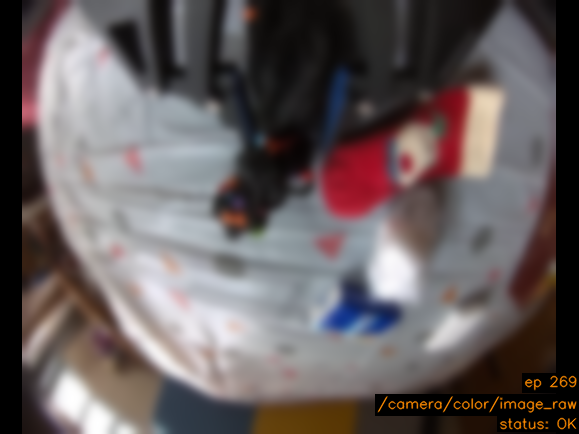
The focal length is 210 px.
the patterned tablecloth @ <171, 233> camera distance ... 16.8 centimetres
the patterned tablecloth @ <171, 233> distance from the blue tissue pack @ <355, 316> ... 18.1 centimetres
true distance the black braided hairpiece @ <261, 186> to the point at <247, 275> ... 10.9 centimetres
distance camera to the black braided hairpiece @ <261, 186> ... 10.0 centimetres
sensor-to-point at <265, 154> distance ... 9.6 centimetres
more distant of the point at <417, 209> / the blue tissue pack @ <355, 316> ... The blue tissue pack @ <355, 316>
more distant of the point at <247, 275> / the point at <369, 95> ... The point at <247, 275>
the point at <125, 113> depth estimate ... 12.5 centimetres
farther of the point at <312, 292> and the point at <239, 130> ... The point at <312, 292>
